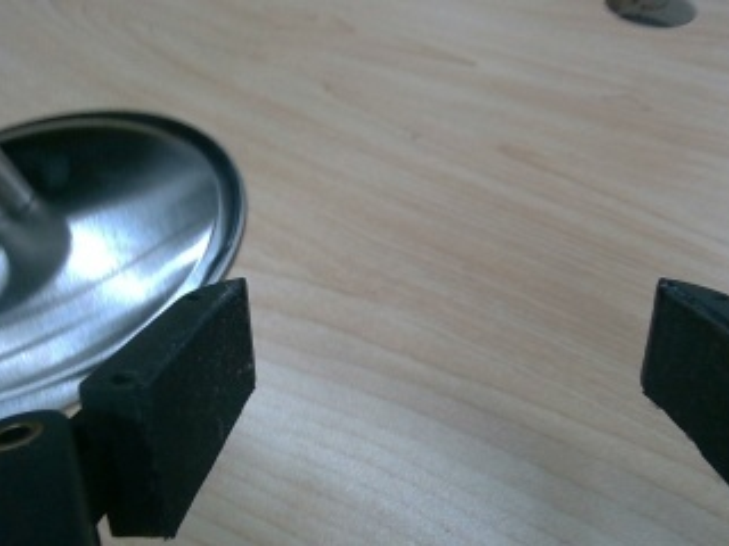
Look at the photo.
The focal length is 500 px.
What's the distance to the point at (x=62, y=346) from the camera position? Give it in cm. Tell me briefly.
The depth of the point at (x=62, y=346) is 16.0 cm.
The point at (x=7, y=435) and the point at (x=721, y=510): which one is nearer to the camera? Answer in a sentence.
Weighing the point at (x=7, y=435) against the point at (x=721, y=510) for camera distance, the nearer is the point at (x=7, y=435).
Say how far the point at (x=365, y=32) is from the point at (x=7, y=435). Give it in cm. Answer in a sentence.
The point at (x=365, y=32) and the point at (x=7, y=435) are 25.5 cm apart.
